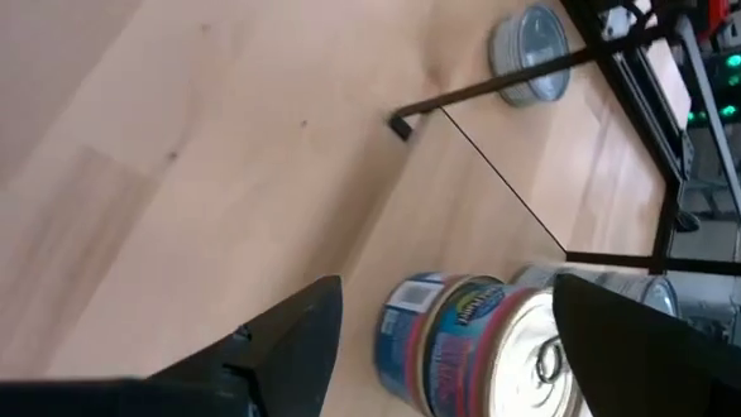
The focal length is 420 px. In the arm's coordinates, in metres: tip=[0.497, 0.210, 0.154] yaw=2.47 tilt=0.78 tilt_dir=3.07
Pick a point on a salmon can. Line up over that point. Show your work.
Salmon can: at (417, 297)
Where the gripper would land: (245, 272)
Gap right in the image: about 0.070 m
Gap up in the image: about -0.012 m
Image right, in the arm's axes = (cos(yaw), sin(yaw)) = (cos(2.47), sin(2.47)) = (-0.783, 0.622)
Image up, in the arm's axes = (-sin(yaw), cos(yaw)) = (-0.622, -0.783)
Move = gap right * image right + gap up * image up = 0.070 * (-0.783, 0.622) + (-0.012) * (-0.622, -0.783) = (-0.047, 0.053) m
New position = tip + move = (0.497, 0.210) + (-0.047, 0.053) = (0.450, 0.263) m
Length of the move = sqrt((-0.047)^2 + 0.053^2) = 0.071 m
Lined up before moving (within 0.02 m)? 0.071 >= 0.02, so no
